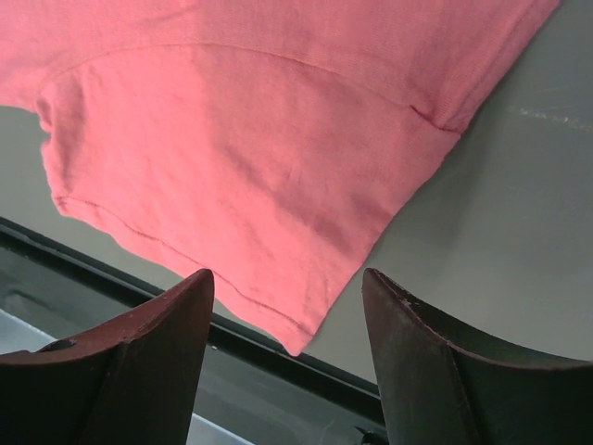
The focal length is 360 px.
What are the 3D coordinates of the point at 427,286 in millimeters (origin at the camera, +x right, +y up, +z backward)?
(65, -30, -179)

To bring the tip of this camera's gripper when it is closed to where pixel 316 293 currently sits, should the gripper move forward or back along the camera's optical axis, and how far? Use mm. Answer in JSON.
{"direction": "forward", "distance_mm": 59}

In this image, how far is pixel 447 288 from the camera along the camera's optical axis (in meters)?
0.175

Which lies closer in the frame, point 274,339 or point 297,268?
point 297,268

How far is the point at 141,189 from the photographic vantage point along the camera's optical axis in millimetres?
219

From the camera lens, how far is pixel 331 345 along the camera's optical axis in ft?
0.757

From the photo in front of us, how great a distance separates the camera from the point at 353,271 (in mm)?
189

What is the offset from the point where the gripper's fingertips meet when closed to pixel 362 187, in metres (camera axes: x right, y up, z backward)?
(0.034, 0.037, -0.015)

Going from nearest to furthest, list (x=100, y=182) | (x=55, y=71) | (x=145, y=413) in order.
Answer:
(x=145, y=413), (x=55, y=71), (x=100, y=182)

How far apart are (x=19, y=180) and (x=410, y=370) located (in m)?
0.309

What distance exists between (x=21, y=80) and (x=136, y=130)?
0.083 m

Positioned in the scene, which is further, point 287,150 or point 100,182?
point 100,182

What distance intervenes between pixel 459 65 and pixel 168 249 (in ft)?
0.640

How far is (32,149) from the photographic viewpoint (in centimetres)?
24.6

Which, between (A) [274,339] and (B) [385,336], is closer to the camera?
(B) [385,336]

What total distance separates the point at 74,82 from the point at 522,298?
0.252m

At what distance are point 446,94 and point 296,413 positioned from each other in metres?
0.256

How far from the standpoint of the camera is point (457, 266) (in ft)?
0.547

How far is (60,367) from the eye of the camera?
0.166 ft

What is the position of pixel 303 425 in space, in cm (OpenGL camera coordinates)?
(0.6, -16.2, -29.1)

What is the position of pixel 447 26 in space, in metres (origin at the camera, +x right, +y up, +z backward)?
(0.051, 0.067, -0.120)

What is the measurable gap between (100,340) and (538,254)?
0.160 meters

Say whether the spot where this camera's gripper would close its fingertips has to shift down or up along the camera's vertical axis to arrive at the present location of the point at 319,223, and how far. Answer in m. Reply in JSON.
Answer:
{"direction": "up", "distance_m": 0.021}

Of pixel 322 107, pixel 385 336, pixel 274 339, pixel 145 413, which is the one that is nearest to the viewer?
pixel 145 413

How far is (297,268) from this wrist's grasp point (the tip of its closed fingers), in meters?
0.054

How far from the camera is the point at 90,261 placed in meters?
0.303

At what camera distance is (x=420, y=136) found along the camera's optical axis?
0.464ft
